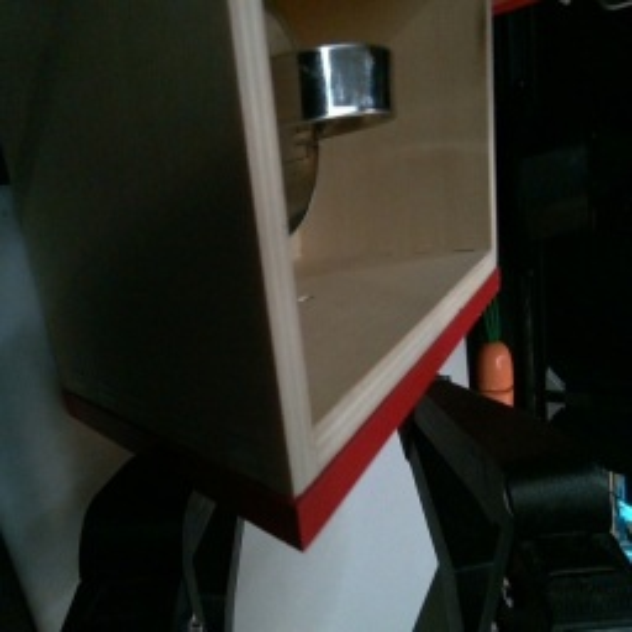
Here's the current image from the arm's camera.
Input: Tell me the distance between the camera and point (509, 527). Roughly is fine. Use a full sentence.
Output: Seen from the camera, point (509, 527) lies at a depth of 3 inches.
Input: How far into the scene is point (85, 583), counting from the camera? Roughly is fine. Use a full sentence.
Output: The scene depth at point (85, 583) is 3 inches.
Input: Find the real distance, not the image one, between point (85, 583) and point (250, 349). Roughly is fine. Use a full sentence.
Output: The estimated distance from point (250, 349) to point (85, 583) is 2 inches.
Input: How much is the distance from point (428, 477) to point (411, 48)? Roughly is fine. Use a full sentence.
Output: The distance from point (428, 477) to point (411, 48) is 4 inches.
Input: how much deeper in the frame is point (351, 522) than point (250, 349)
Roughly is fine. Use a full sentence.
Output: The extra depth of point (351, 522) over point (250, 349) is 7 inches.
